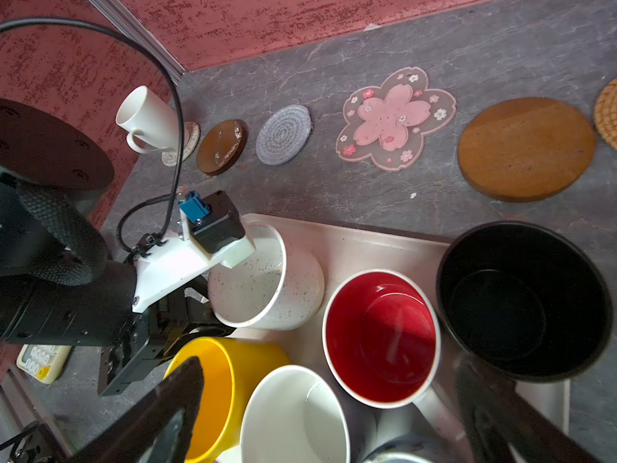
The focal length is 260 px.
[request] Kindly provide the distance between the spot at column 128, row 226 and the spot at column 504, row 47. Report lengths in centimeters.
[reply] Approx. 69.2 cm.
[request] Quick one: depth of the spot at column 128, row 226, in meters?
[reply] Approx. 0.561 m.
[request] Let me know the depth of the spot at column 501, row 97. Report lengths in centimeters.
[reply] Approx. 27.8 cm.
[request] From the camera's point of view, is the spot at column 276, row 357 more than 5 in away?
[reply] Yes.
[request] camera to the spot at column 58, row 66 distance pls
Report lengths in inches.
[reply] Approx. 22.4 in.
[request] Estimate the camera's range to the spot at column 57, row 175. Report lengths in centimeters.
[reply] Approx. 13.0 cm.
